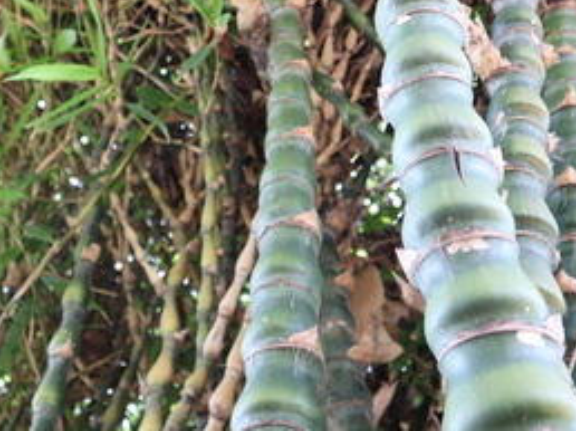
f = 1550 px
If you measured the bamboo node @ 501,329 with a tape, what would you get along its longest side?
Answer: 7.0 centimeters.
Okay, the small bamboo stem @ 449,144 versus the dried brown leaf @ 369,320: which one's closer to the camera?
Answer: The small bamboo stem.
